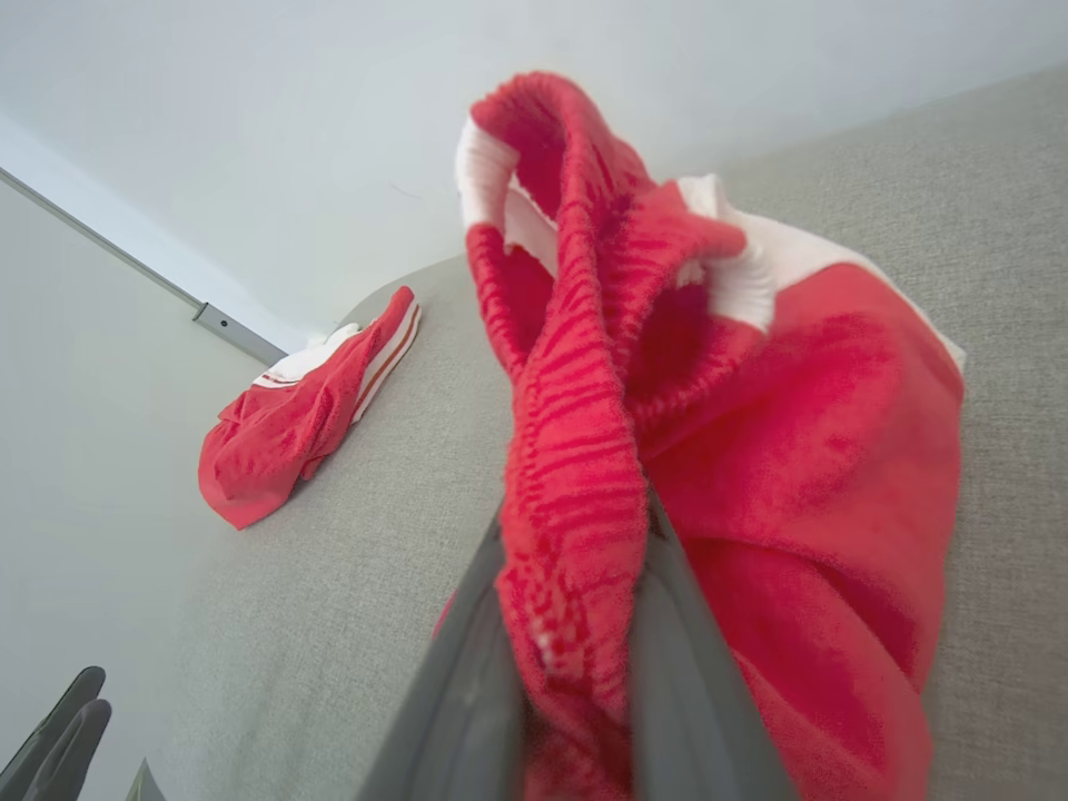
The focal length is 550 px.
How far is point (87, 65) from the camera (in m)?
0.639
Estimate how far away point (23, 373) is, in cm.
78.8
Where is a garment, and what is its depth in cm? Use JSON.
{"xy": [280, 429], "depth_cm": 38.4}
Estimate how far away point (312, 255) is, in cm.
83.8
